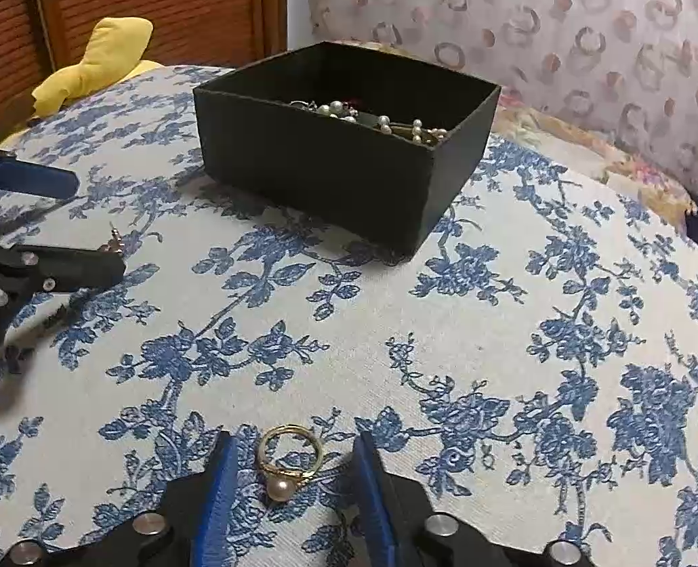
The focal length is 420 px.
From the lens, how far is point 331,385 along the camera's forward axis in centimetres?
14.3

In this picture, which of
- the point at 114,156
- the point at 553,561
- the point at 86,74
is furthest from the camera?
the point at 86,74

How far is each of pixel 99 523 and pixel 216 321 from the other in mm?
89

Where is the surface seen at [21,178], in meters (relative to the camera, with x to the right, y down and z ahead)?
(-0.177, -0.067, 0.175)

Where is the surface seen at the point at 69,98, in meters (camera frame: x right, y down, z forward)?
(-0.428, -0.319, 0.513)

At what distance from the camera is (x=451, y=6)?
1.65m

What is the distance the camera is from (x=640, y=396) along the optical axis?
15.0 centimetres

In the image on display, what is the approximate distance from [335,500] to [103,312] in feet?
0.40

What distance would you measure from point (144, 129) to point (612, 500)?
363mm

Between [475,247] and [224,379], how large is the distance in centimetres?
13.5

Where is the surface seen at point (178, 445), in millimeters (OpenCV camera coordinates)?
(-55, 52, 121)

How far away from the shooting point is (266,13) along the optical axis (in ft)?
3.91

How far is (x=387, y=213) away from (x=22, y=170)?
0.20m

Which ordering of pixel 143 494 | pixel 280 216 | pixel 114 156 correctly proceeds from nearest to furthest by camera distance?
pixel 143 494
pixel 280 216
pixel 114 156

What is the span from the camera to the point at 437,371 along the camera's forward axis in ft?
0.49

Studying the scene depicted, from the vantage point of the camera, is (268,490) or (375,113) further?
(375,113)

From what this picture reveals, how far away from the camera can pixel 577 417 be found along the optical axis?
141 millimetres

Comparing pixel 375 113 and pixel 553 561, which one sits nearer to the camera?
pixel 553 561

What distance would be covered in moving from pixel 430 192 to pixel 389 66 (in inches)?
5.43

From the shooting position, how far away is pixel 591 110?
5.345 feet

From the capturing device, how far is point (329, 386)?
0.14m

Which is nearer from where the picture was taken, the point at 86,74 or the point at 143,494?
the point at 143,494

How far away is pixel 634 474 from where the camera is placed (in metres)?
0.12
